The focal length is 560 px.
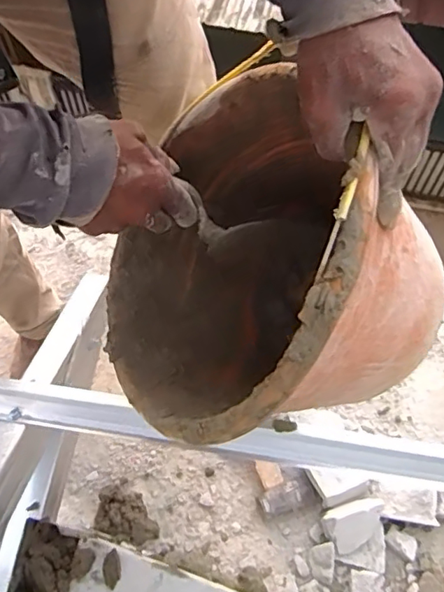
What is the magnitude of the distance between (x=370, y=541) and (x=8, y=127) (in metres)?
0.72

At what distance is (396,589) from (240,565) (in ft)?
0.70

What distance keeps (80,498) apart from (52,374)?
28.7 cm

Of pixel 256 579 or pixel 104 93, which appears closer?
pixel 104 93

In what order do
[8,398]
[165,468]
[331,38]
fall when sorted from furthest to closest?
1. [165,468]
2. [8,398]
3. [331,38]

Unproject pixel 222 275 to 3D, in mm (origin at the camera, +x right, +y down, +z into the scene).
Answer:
(0, -22, 577)

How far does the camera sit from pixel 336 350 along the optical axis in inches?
14.38

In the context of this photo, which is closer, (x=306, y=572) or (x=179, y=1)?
(x=179, y=1)

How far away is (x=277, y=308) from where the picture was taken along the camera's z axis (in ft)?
1.89

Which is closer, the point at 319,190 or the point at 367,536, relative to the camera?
the point at 319,190

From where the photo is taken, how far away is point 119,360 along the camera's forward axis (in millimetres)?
466

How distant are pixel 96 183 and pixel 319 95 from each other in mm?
157

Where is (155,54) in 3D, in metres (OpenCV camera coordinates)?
(-0.061, -0.219, 0.498)

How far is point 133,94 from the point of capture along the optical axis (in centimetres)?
51.3

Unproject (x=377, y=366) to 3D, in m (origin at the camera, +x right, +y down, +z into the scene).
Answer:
(0.114, 0.052, 0.419)

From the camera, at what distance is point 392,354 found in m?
0.42

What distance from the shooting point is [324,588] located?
759 mm

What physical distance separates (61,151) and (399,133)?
0.20m

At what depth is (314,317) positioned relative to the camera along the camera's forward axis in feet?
1.04

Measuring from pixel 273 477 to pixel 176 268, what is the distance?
430mm

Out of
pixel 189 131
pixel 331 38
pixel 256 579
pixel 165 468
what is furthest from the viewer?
pixel 165 468

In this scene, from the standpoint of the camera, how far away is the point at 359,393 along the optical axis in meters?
0.43

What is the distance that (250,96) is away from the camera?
43.4 centimetres
